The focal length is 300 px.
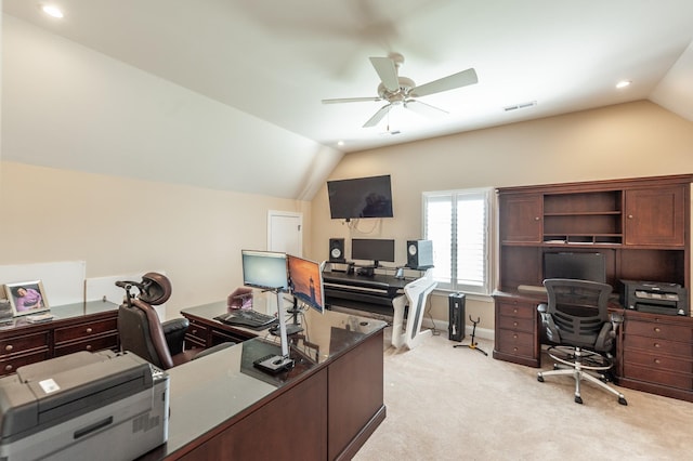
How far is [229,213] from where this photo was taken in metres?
4.62

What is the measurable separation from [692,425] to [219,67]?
16.0 ft

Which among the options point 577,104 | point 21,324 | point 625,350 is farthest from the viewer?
point 577,104

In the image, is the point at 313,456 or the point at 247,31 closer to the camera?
the point at 313,456

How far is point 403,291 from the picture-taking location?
3.87 metres

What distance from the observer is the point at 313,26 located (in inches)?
86.3

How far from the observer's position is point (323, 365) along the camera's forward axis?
1.69 metres

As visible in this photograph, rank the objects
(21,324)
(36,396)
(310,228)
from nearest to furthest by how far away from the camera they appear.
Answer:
1. (36,396)
2. (21,324)
3. (310,228)

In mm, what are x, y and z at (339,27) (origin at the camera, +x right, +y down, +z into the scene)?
(-52, -1495, 2203)

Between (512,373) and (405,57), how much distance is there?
3.30m

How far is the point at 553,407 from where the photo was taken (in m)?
2.58

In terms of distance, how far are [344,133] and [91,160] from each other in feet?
10.0

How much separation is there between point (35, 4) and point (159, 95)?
103cm

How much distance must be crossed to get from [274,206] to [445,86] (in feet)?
12.2

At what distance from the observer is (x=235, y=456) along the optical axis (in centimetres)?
121

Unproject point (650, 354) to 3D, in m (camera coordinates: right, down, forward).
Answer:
(2.85, 1.17, 2.81)

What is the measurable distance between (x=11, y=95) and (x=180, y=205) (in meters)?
1.83

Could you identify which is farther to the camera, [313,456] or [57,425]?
[313,456]

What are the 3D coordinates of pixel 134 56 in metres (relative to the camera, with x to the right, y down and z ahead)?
(-1.78, -1.46, 2.52)

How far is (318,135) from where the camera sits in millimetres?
4590

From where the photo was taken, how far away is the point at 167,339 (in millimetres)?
2381

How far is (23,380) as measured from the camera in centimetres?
87
